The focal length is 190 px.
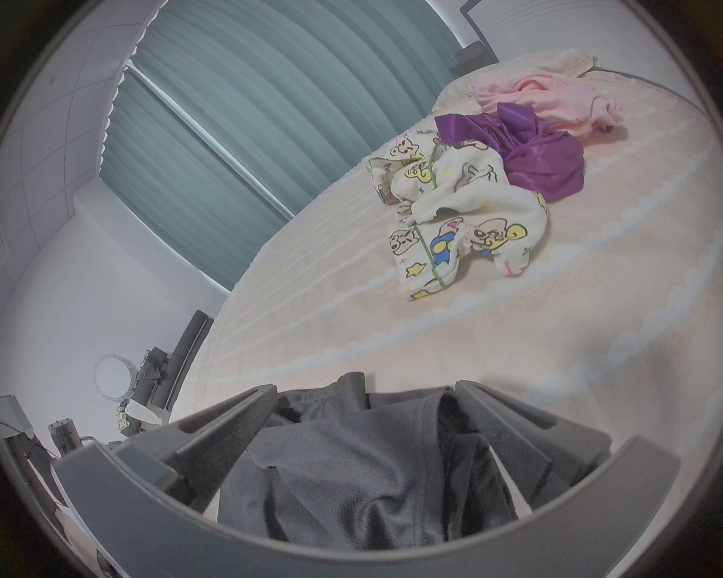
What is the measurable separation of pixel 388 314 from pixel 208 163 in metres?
1.96

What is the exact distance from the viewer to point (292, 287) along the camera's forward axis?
1.338 ft

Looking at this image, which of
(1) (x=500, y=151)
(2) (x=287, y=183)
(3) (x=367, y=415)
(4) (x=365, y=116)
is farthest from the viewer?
(2) (x=287, y=183)

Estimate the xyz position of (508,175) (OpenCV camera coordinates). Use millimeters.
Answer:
(143, -111, 144)

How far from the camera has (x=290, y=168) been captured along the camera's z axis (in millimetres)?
1286

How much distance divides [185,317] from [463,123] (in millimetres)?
2924

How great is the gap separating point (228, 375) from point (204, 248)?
2.16m

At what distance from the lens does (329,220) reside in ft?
1.82

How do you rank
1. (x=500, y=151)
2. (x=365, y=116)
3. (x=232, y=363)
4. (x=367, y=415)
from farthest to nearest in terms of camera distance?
(x=365, y=116), (x=232, y=363), (x=500, y=151), (x=367, y=415)

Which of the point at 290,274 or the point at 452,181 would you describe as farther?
the point at 290,274

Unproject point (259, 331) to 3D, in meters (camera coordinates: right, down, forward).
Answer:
(-0.222, 0.091, 0.392)

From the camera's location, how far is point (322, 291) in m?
0.31

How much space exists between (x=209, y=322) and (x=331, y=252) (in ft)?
7.95

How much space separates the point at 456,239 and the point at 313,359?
195 mm

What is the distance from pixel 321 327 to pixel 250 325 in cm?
32.2

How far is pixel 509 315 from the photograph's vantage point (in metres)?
0.11

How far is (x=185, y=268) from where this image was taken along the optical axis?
74.73 inches

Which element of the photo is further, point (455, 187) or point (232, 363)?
point (232, 363)

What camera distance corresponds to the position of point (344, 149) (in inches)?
47.04

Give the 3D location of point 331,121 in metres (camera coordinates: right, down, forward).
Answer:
(-0.197, -1.127, 1.050)

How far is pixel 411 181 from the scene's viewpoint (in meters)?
0.20

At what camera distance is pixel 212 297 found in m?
2.12

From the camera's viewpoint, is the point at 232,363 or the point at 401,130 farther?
the point at 401,130
